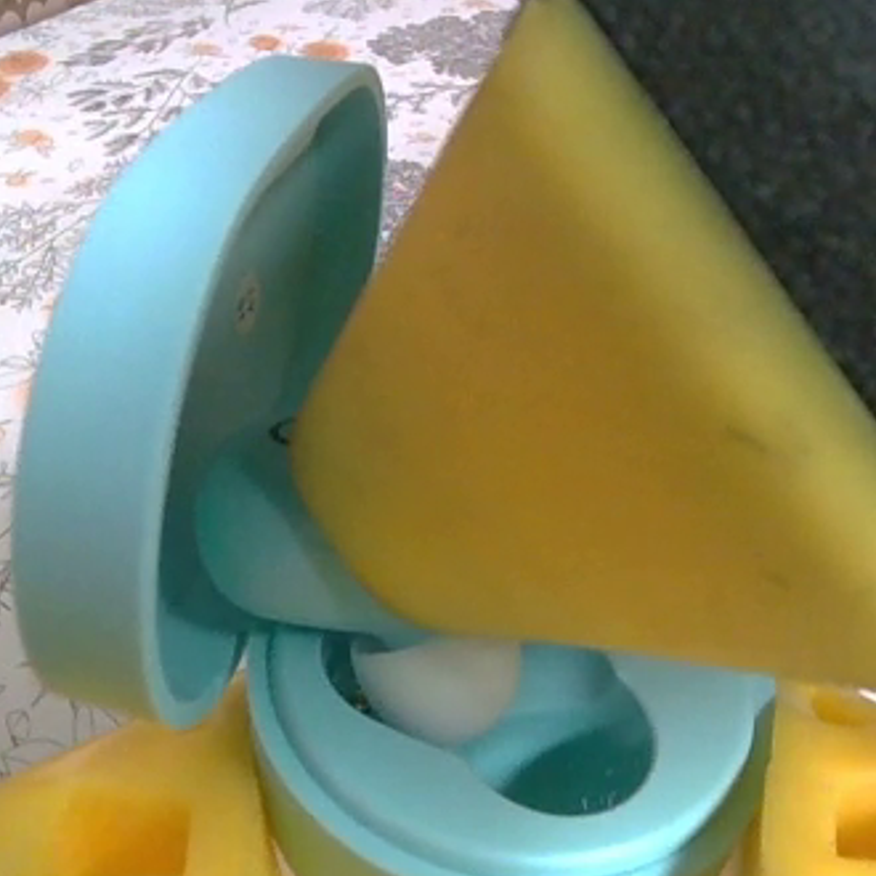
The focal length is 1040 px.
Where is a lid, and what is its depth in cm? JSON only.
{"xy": [163, 359], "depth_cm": 5.5}
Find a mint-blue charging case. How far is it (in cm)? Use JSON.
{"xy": [534, 853], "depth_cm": 6.7}
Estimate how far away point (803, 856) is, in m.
0.065
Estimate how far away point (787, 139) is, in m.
0.037
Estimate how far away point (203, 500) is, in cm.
7.3
